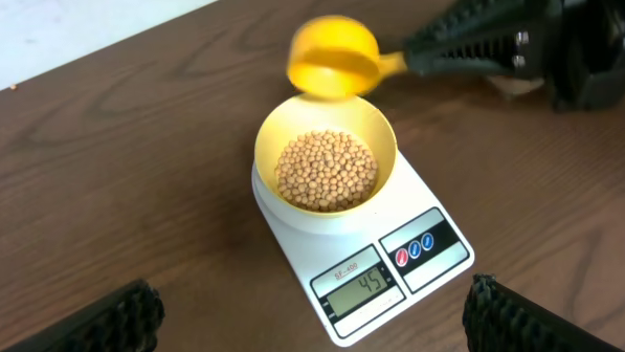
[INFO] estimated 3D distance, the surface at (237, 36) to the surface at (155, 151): 20 centimeters
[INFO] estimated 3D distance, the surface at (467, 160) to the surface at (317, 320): 23 centimeters
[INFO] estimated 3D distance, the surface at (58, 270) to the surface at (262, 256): 20 centimeters
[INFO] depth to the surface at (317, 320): 30 centimeters
